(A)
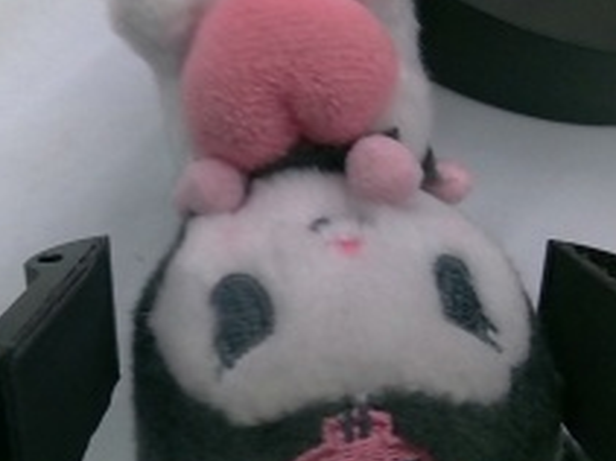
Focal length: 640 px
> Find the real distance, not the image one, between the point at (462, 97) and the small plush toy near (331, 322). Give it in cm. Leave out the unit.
8.1
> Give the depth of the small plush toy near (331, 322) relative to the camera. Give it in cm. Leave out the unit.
7.5
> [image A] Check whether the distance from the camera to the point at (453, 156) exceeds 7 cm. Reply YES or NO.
YES.
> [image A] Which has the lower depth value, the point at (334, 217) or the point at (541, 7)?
point at (334, 217)
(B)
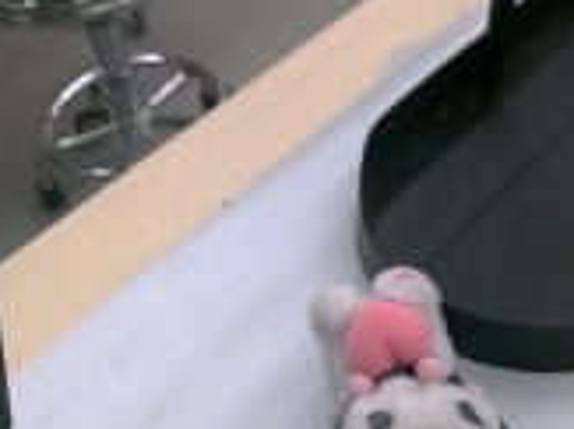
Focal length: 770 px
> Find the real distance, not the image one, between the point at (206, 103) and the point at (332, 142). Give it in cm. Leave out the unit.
103.2
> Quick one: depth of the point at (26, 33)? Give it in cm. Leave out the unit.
185.2
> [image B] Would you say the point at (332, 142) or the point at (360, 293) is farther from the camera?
point at (332, 142)
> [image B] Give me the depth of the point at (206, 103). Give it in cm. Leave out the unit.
140.4
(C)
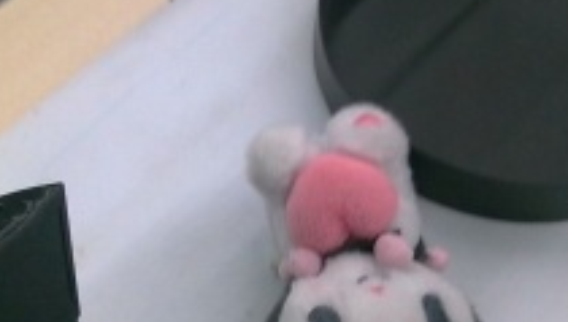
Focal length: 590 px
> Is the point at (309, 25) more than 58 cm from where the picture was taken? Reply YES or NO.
NO.
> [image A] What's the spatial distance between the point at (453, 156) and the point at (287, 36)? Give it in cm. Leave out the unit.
6.5
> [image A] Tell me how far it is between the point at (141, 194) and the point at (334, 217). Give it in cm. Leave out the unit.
6.5
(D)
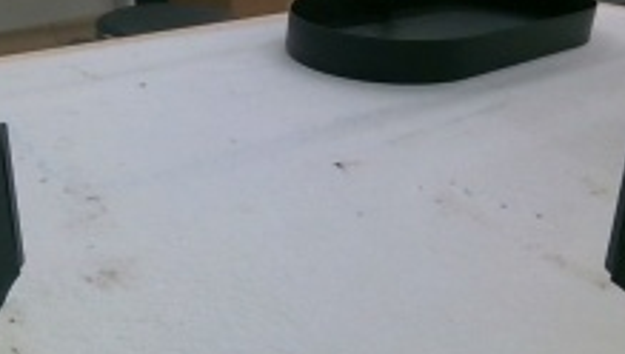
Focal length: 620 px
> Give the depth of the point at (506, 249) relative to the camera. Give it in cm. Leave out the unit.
24.7
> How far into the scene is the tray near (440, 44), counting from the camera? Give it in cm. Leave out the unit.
40.1
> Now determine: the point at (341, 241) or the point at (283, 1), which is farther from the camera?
point at (283, 1)
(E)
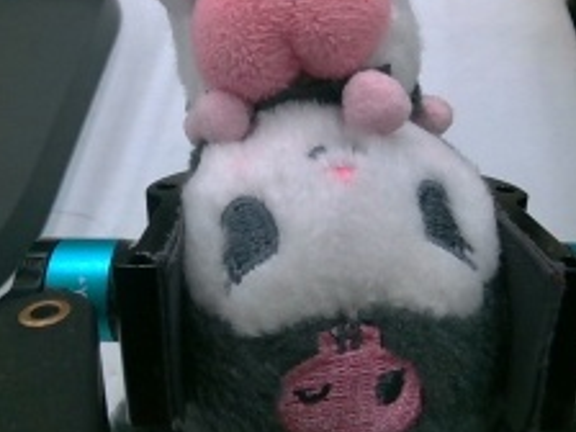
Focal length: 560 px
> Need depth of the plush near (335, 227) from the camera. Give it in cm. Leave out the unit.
6.3
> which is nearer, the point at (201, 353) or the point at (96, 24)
point at (201, 353)
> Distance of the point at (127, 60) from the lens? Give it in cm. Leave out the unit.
35.5
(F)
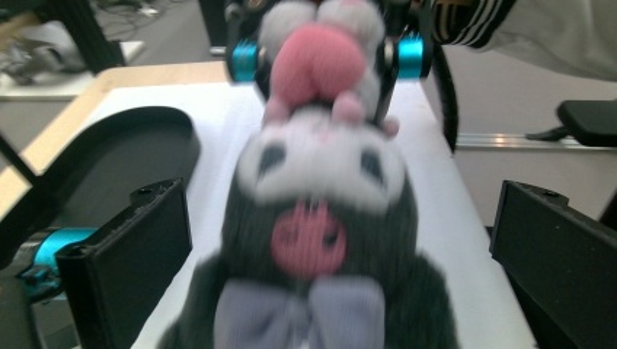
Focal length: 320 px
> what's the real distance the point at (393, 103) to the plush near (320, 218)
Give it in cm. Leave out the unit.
39.5
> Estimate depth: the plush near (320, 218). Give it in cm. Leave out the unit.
8.3
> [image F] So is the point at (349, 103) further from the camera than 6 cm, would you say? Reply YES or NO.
YES.
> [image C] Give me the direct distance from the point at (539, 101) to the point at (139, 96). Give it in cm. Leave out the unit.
15.6
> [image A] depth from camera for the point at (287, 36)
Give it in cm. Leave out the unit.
8.1
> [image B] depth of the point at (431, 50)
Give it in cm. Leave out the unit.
45.6
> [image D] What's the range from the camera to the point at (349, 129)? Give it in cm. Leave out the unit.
34.0
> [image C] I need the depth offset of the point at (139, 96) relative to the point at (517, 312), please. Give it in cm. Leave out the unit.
5.4
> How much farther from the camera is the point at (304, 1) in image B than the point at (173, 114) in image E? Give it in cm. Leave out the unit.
143.6
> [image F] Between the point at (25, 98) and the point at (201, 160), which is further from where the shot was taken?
point at (25, 98)
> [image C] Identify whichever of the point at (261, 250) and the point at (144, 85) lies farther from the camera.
point at (144, 85)
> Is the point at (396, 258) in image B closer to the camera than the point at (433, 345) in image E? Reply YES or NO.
NO.
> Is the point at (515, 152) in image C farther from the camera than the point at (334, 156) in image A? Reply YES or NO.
YES.
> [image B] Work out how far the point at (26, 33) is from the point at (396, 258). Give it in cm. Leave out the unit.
171.8
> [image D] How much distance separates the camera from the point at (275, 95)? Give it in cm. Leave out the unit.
37.7
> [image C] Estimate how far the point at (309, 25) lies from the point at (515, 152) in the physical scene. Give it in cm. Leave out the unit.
9.8
